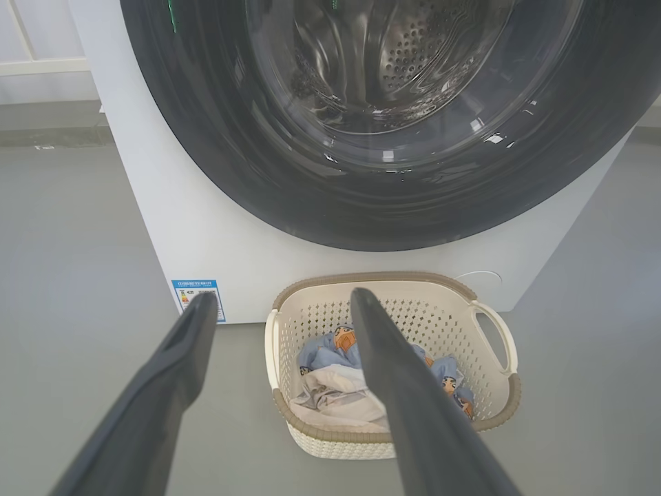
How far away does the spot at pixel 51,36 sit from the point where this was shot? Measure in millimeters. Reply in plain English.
The spot at pixel 51,36 sits about 861 mm away.

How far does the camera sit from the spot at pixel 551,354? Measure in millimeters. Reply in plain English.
Close to 586 mm.

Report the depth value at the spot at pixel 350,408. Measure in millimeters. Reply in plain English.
435 mm from the camera.

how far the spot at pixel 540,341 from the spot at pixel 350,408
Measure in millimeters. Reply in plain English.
I get 364 mm.

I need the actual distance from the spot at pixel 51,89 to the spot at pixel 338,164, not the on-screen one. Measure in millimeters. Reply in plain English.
Straight line: 1214 mm.

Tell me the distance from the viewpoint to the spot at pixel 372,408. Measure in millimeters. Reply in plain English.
Looks like 424 mm.

